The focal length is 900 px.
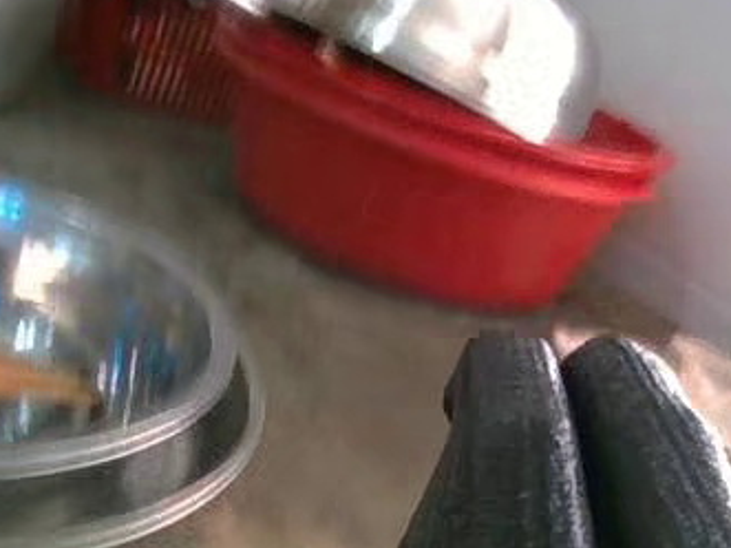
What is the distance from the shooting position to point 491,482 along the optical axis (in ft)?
0.22

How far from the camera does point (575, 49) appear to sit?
0.47 meters

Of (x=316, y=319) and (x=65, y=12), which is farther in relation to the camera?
(x=65, y=12)

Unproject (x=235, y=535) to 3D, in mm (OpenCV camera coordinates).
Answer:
(-37, 76, 264)

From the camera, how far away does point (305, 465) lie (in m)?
0.31

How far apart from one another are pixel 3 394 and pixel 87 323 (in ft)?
0.13

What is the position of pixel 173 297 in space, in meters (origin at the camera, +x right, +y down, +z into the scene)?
(-0.057, 0.007, 0.281)

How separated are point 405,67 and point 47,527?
29.3 cm

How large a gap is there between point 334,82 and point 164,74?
248 mm

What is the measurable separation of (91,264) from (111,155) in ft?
0.84

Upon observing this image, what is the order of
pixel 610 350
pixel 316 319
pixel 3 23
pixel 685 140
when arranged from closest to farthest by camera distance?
1. pixel 610 350
2. pixel 316 319
3. pixel 3 23
4. pixel 685 140

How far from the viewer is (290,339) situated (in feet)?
1.30

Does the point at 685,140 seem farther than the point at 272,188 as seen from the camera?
Yes

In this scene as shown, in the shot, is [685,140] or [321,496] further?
[685,140]

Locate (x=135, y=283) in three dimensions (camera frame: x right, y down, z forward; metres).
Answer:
(-0.070, 0.003, 0.288)

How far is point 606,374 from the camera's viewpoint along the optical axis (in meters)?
0.08

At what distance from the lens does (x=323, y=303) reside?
44.1 centimetres

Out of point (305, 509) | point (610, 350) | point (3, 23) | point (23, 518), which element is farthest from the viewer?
point (3, 23)

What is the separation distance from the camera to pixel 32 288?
28.9 centimetres

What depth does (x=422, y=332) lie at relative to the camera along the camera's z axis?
447mm

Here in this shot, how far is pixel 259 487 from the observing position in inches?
11.35

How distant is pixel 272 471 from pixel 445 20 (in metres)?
0.26

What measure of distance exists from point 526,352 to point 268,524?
0.20m
